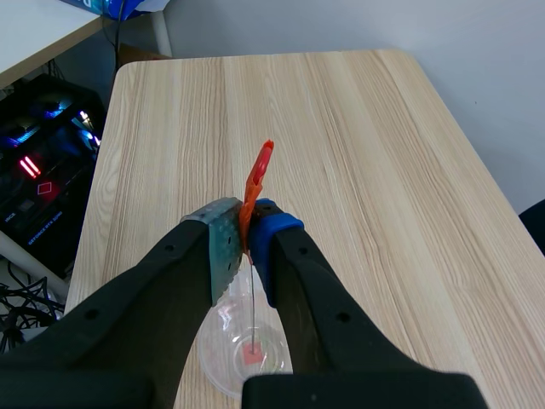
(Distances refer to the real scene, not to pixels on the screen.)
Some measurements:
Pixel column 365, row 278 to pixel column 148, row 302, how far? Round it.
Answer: approx. 15 inches
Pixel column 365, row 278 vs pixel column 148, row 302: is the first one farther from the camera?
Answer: yes
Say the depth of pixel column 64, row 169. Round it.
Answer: approx. 43 inches
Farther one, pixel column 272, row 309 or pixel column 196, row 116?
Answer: pixel column 196, row 116
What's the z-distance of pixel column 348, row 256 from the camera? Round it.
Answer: approx. 17 inches
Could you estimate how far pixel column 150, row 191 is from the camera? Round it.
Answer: approx. 19 inches
